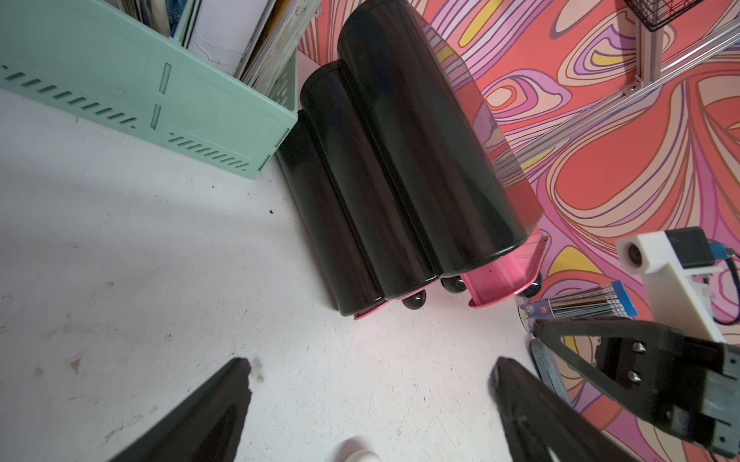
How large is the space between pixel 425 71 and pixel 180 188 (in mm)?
209

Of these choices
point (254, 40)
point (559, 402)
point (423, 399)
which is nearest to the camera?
point (559, 402)

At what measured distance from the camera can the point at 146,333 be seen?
162mm

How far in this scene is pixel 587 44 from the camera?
0.558 metres

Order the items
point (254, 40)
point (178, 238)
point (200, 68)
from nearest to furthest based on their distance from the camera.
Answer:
1. point (200, 68)
2. point (178, 238)
3. point (254, 40)

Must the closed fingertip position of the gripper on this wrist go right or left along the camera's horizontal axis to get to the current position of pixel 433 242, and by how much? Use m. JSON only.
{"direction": "right", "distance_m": 0.047}

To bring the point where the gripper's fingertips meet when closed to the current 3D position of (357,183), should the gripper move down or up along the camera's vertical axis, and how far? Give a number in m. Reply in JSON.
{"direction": "up", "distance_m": 0.085}

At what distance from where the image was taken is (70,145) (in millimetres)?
173

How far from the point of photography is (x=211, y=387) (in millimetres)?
78

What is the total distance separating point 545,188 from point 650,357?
0.679 m

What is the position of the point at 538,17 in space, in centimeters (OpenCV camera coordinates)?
(31.9, -37.5, 49.1)

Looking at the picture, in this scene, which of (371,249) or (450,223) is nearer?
(450,223)

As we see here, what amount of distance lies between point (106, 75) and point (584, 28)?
0.761 m

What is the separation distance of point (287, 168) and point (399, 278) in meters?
0.155

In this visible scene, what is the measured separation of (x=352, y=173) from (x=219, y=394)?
0.561 ft

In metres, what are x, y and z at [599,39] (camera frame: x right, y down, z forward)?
(0.489, -0.378, 0.552)

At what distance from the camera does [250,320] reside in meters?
0.206

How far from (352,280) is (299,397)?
97 mm

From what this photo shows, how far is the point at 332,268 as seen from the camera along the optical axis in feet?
0.806

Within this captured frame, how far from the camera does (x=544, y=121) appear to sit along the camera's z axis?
72.5cm

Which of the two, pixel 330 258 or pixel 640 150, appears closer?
pixel 330 258

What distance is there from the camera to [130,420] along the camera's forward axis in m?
0.143

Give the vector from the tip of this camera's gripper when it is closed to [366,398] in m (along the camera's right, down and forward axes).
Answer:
(-0.004, 0.105, 0.155)

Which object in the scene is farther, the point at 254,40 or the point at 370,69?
the point at 254,40

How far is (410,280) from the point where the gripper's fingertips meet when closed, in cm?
11.6

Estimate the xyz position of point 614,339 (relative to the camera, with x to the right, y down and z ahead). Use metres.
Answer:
(0.204, 0.088, 0.216)

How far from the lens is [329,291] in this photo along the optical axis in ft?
0.884
